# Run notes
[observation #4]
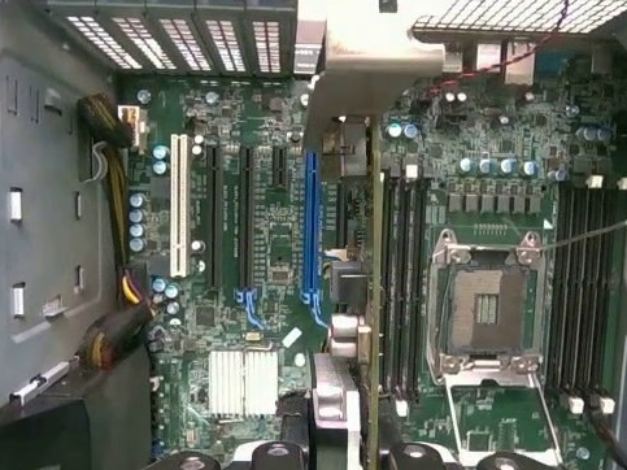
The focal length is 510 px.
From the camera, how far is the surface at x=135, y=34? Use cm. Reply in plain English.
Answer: The surface at x=135, y=34 sits about 24.3 centimeters away.
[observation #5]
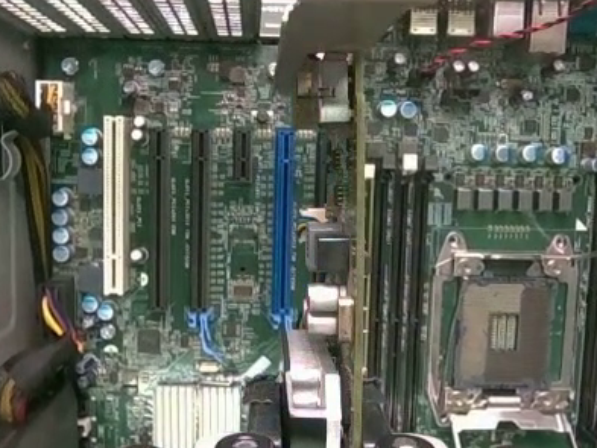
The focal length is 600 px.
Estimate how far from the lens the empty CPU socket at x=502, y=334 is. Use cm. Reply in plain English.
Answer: I'd estimate 31.3 centimeters.
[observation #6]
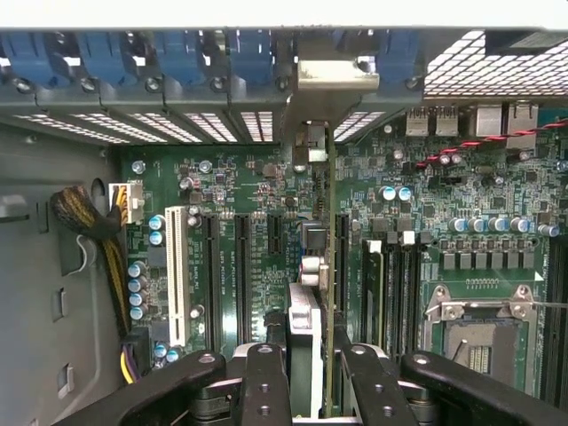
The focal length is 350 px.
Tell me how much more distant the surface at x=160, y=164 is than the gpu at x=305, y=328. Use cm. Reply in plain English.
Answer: About 9.3 centimeters further away.
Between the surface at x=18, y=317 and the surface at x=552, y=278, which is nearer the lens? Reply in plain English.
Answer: It looks like the surface at x=18, y=317 is nearer.
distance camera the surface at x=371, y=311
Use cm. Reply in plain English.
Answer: About 22.5 centimeters from the camera.
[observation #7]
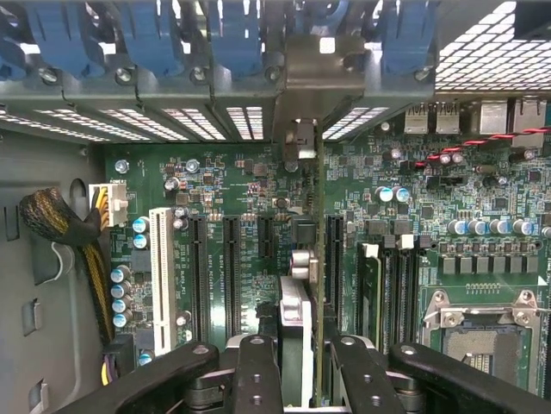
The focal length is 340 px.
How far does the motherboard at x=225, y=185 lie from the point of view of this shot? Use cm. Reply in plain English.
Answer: About 20.2 centimeters.
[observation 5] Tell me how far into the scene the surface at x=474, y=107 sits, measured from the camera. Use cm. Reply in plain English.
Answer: It's roughly 30.2 centimeters from the lens.
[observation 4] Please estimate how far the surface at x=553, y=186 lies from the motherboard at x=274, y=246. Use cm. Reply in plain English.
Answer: About 18.4 centimeters.
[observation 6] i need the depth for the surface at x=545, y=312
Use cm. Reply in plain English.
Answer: Estimated at 23.1 centimeters.
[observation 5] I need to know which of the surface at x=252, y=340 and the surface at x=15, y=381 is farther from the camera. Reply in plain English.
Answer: Looks like the surface at x=252, y=340.
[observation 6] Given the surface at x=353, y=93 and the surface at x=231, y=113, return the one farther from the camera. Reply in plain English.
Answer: The surface at x=231, y=113, by depth.
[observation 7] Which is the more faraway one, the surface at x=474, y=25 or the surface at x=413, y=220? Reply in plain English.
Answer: Probably the surface at x=413, y=220.
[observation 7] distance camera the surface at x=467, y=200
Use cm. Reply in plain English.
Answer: 20.6 centimeters, roughly.
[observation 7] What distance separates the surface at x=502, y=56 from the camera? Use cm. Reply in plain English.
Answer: I'd say 12.1 centimeters.
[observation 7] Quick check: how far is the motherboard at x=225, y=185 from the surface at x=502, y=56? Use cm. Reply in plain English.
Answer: Best guess: 14.4 centimeters.
